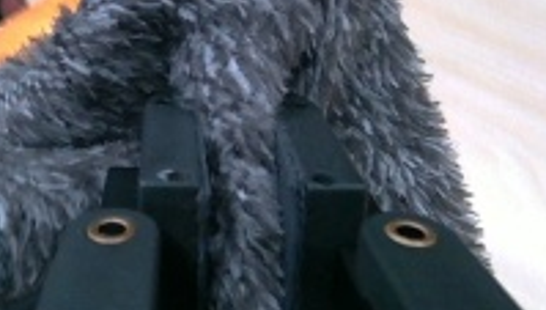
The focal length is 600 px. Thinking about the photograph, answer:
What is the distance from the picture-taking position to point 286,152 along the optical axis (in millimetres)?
84

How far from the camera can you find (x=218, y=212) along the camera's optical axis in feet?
0.280

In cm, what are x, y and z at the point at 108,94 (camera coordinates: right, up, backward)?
(-2.6, 1.0, -9.3)

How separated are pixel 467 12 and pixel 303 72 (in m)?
0.257

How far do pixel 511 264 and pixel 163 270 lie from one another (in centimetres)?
18.8

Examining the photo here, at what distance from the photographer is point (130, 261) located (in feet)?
0.207

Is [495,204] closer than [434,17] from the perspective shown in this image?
Yes

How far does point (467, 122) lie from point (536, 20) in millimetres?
80

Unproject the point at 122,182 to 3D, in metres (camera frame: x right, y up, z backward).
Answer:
(-0.022, -0.004, -0.084)

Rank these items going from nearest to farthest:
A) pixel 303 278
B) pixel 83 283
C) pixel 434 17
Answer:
1. pixel 83 283
2. pixel 303 278
3. pixel 434 17

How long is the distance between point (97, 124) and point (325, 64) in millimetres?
39

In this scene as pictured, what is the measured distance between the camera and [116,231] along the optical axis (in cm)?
6.9

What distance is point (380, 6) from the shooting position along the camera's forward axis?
0.362ft

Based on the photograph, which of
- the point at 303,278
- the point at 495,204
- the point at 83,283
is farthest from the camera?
the point at 495,204

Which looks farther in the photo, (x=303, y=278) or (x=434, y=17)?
(x=434, y=17)

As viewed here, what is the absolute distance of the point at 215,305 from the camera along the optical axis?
8.3 cm

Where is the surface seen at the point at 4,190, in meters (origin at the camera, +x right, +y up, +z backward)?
(-0.038, -0.005, -0.081)

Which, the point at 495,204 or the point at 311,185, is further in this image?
the point at 495,204

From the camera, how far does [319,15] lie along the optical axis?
98mm

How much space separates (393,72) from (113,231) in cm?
6.3

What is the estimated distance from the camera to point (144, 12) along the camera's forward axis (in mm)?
89

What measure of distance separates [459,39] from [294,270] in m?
0.263

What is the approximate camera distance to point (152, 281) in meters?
0.061
